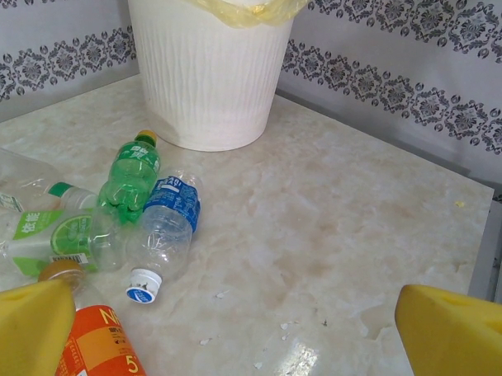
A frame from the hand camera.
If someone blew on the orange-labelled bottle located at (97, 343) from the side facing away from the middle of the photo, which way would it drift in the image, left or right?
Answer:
right
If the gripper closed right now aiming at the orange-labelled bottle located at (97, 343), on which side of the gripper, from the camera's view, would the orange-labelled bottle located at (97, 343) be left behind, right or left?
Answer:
left
